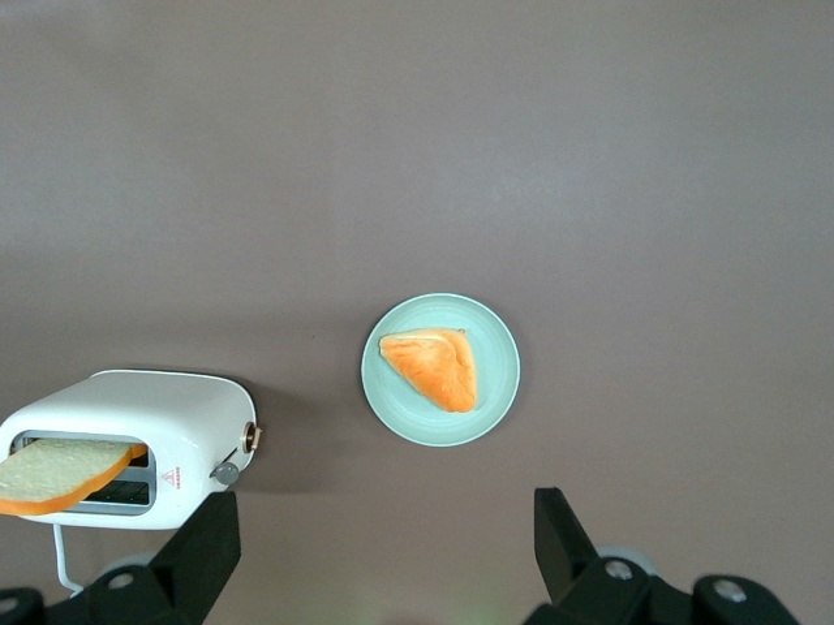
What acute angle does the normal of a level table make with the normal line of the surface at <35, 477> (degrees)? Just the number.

80

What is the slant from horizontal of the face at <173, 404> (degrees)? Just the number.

87

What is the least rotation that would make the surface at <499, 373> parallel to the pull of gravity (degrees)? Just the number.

85

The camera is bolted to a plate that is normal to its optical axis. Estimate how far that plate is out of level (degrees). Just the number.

8

